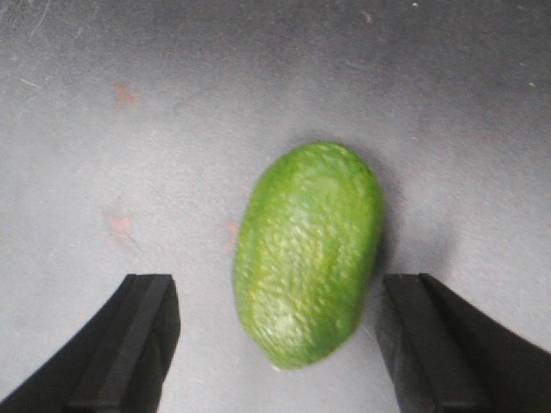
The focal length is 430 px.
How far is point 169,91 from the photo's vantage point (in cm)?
18.5

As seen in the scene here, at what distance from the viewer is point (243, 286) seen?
0.518ft

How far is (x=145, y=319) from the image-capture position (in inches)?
3.77

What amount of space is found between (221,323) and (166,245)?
43 millimetres

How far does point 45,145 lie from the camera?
0.20 m

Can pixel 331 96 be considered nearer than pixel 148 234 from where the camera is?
Yes

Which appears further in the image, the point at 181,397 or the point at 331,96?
the point at 181,397

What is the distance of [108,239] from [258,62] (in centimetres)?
10.6

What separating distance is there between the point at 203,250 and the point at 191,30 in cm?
9.6

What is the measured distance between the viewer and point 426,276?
4.39 inches

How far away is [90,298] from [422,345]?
16.2 cm

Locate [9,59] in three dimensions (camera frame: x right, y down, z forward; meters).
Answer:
(-0.128, -0.071, 0.206)

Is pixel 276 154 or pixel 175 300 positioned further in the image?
pixel 276 154

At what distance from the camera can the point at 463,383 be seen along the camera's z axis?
0.08m

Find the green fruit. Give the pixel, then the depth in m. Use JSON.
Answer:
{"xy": [310, 250], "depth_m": 0.146}

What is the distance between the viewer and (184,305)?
0.20 metres

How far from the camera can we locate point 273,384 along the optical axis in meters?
0.19

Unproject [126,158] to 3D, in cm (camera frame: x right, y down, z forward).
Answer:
(-6.6, -2.1, 19.0)
